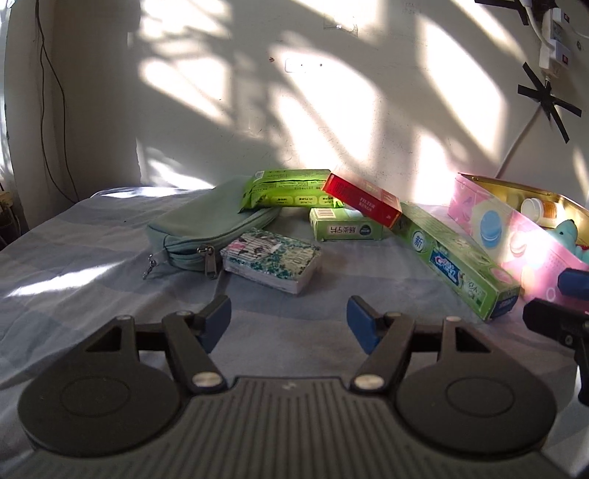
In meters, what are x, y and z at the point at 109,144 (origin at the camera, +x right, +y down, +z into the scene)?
(-0.374, -0.195, 0.467)

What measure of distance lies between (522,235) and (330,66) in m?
0.36

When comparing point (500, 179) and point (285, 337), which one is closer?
point (285, 337)

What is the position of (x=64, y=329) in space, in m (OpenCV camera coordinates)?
(-0.184, 0.077, 0.162)

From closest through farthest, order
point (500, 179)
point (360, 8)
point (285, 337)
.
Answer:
point (285, 337) < point (360, 8) < point (500, 179)

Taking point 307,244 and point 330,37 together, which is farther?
point 330,37

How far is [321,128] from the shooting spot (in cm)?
42.1

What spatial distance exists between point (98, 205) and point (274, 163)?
32.9cm

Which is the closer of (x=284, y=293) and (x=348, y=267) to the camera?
(x=284, y=293)

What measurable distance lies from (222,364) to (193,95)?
431 millimetres

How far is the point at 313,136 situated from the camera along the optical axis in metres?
0.43

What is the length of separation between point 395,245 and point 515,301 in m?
0.15

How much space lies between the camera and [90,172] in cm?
50.0

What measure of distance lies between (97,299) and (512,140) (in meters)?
0.67

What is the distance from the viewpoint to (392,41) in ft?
1.09

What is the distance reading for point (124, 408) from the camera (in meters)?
0.05

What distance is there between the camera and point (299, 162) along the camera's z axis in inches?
17.84

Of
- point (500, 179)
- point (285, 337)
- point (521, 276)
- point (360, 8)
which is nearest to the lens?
point (285, 337)

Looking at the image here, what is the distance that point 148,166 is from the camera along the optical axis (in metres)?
0.49

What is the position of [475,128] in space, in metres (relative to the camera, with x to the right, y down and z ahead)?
(0.332, -0.192, 0.375)

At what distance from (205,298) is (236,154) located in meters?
0.31

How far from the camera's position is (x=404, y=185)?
0.45 metres

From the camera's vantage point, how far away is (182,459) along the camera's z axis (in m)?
0.04
